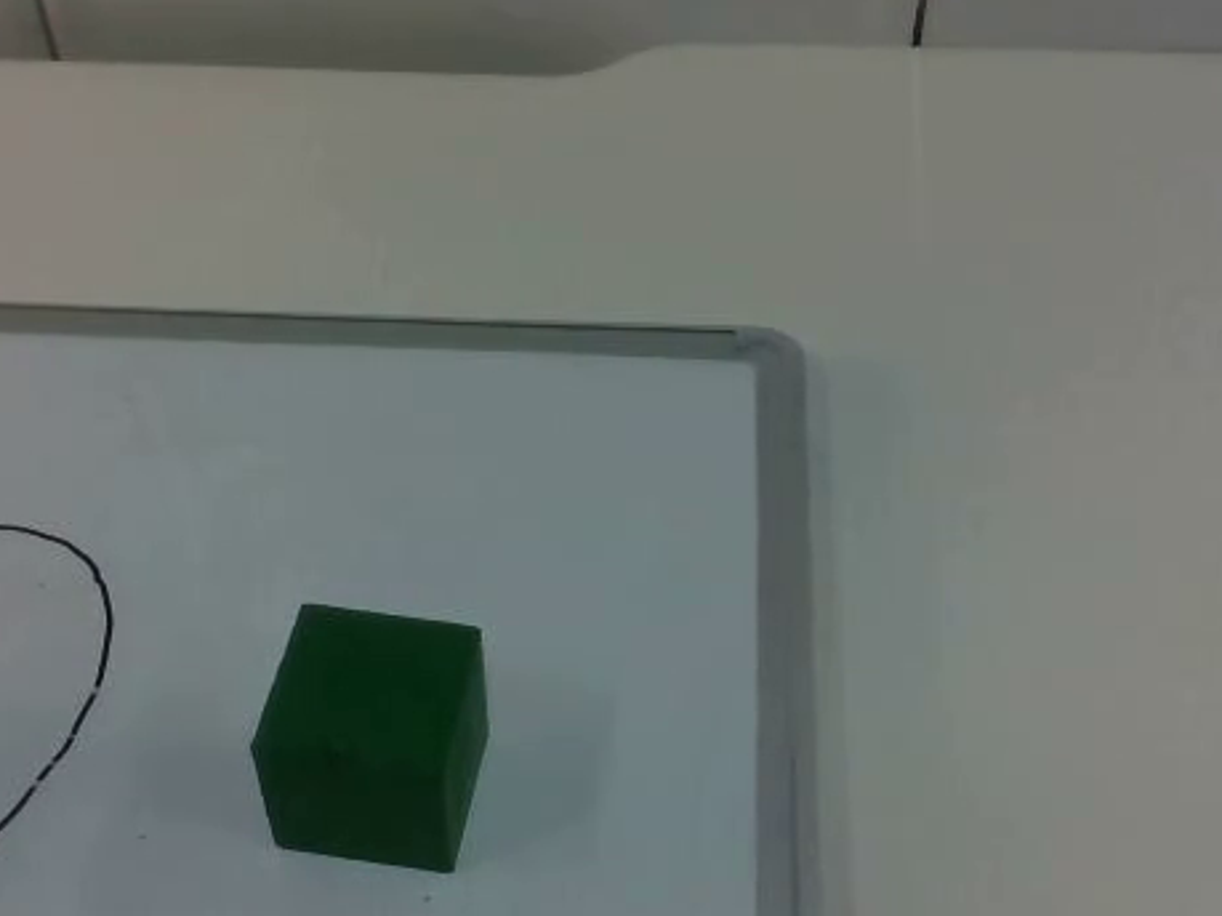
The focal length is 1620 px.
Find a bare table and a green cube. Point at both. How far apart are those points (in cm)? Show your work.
Bare table: pixel (1100, 611), depth: about 48.8 cm
Green cube: pixel (374, 736), depth: about 39.8 cm
Difference in the image plane: about 21.1 cm
Depth difference = 48.8 - 39.8 = 9.0 cm
Distance = sqrt(difference in the image plane^2 + depth difference^2) = sqrt(21.1^2 + 9.0^2) = 22.9 cm
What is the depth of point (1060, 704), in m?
0.465
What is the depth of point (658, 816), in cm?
44.0
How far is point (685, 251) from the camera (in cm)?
61.6
